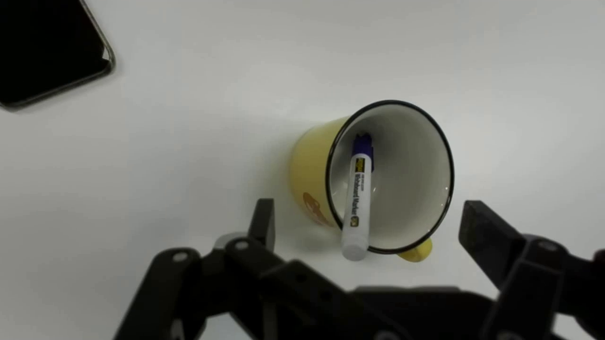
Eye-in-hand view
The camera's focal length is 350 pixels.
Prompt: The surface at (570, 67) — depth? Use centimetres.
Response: 40.3 cm

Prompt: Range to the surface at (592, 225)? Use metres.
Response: 0.422 m

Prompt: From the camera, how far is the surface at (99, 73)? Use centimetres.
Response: 22.6 cm

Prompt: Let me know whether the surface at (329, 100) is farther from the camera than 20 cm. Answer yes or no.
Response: yes

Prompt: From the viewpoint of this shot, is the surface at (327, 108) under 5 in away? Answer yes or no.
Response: no

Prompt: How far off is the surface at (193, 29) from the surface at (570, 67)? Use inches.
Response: 16.5 in

